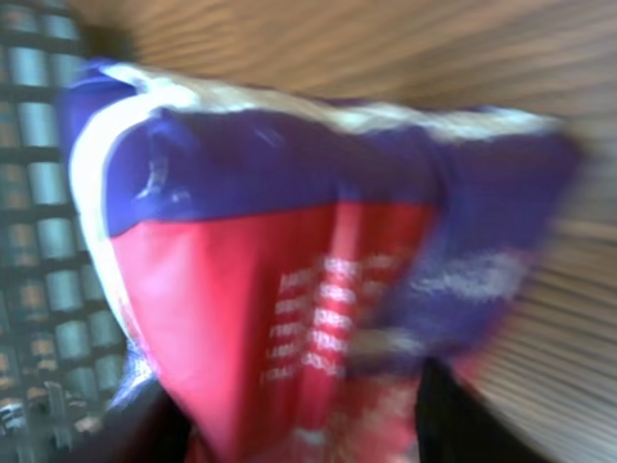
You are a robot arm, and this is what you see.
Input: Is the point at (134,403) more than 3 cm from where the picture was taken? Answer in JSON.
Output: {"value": true}
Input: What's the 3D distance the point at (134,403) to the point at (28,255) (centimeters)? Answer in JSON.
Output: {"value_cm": 23.5}
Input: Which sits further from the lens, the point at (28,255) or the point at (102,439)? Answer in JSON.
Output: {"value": "point at (28,255)"}
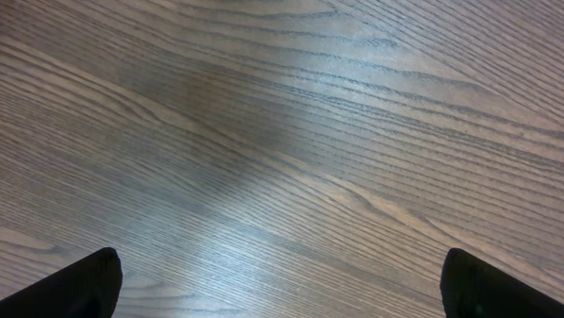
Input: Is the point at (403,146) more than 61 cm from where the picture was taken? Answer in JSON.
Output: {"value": false}
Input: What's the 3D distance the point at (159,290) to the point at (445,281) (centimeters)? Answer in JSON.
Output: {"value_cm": 28.0}
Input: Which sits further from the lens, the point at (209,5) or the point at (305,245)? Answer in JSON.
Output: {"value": "point at (305,245)"}
